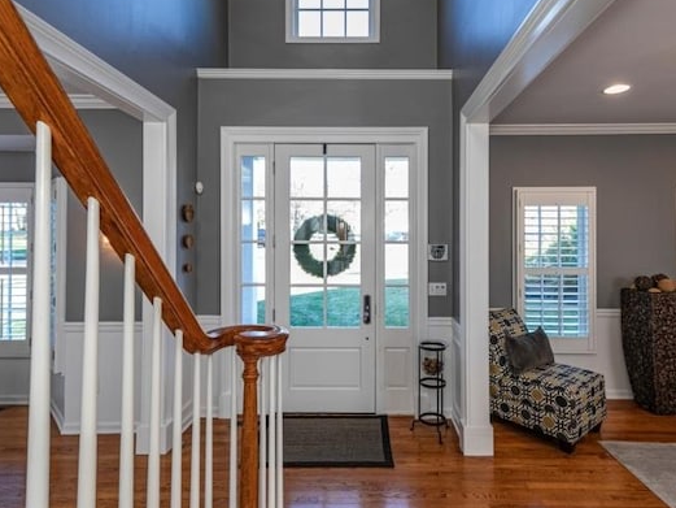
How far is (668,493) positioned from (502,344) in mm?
1283

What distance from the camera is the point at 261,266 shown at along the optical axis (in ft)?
12.4

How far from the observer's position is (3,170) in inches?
160

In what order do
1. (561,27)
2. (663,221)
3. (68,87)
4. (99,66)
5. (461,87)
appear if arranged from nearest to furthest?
(561,27) → (99,66) → (68,87) → (461,87) → (663,221)

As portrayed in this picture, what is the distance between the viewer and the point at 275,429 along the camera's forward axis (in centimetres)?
162

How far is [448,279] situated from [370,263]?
2.13 feet

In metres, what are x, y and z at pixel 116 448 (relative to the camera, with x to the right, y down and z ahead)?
(-1.52, 1.34, 3.09)

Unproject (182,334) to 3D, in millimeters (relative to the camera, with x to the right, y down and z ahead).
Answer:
(-381, 198, 1100)

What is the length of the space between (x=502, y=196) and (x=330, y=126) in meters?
1.77

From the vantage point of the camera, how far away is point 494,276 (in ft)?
13.7

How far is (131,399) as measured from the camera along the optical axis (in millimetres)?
933

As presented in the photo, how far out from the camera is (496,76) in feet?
7.73

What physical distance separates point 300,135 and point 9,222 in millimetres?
2726

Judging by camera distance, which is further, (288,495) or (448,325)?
(448,325)

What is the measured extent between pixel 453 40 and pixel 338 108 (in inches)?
40.5

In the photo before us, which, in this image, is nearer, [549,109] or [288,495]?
[288,495]

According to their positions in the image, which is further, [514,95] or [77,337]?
[77,337]

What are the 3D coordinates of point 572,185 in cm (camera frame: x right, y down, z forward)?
(220, -64, 413)

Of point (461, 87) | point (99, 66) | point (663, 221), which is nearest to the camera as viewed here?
point (99, 66)

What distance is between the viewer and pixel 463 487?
2.59 meters

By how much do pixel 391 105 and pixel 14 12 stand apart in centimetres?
328

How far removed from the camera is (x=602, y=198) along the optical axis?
4125 mm

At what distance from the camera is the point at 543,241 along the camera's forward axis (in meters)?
4.13
